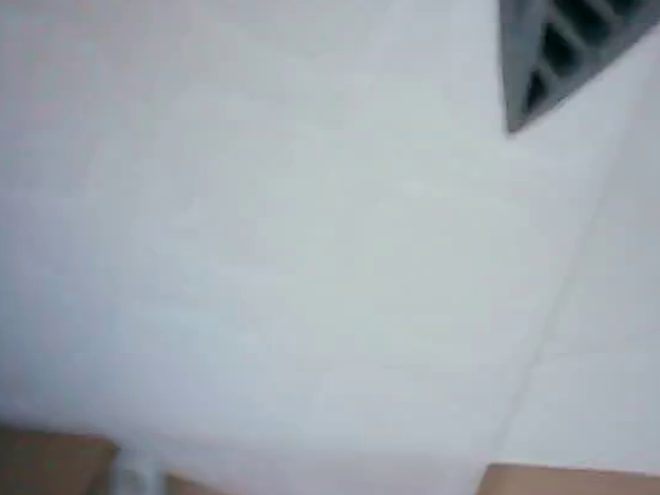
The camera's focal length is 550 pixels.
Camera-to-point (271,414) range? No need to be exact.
24 centimeters
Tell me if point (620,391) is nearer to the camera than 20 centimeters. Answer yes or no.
no
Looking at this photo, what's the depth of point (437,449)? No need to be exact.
26 centimeters
